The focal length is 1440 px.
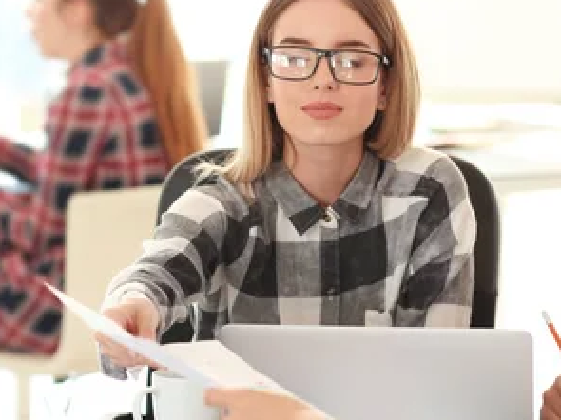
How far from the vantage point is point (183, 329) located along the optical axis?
193 cm

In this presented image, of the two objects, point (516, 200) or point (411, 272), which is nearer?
point (411, 272)

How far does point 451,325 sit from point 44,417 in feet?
8.13

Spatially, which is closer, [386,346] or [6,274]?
[386,346]

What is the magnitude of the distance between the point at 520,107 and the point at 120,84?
2243mm

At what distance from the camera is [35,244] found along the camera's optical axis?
3.60 metres

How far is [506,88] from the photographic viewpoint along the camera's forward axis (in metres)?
5.35

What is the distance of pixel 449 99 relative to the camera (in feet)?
17.5

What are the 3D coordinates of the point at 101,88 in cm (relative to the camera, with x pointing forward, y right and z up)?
(359, -44, 30)

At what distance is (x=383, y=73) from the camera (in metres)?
1.83

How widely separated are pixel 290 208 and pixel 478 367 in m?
0.60

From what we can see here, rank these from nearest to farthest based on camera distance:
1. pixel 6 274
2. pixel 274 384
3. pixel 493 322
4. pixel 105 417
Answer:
pixel 274 384
pixel 105 417
pixel 493 322
pixel 6 274

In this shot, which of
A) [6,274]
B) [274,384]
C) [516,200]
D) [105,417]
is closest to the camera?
[274,384]

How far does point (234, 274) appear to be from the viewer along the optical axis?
1.78 m

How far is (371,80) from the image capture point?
5.77 feet

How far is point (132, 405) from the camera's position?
1.59 metres

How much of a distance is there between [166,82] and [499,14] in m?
1.99

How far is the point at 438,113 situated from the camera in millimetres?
5394

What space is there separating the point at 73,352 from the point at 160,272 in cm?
193

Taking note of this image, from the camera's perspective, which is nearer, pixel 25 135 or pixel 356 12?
pixel 356 12

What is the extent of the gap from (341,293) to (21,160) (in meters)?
2.09

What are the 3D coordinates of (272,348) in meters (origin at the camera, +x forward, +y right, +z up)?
(1.21, -0.01, -0.12)

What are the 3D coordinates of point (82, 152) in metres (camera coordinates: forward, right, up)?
(3.58, -0.49, 0.14)
